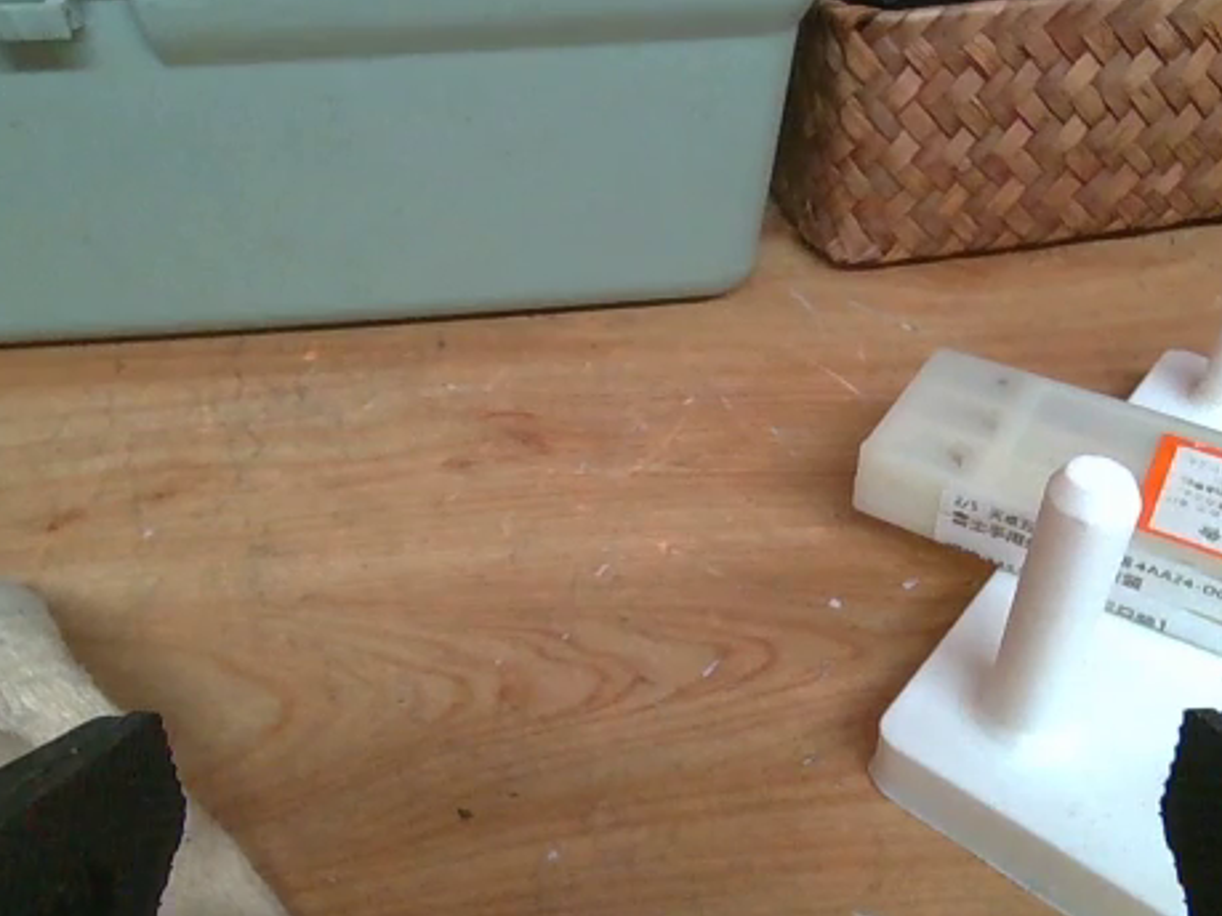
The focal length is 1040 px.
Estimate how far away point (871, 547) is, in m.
0.246
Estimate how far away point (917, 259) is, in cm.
35.0
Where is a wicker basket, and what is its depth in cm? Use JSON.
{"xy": [978, 129], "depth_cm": 31.4}
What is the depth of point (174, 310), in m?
0.301
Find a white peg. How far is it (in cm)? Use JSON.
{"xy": [1090, 504], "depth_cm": 15.2}
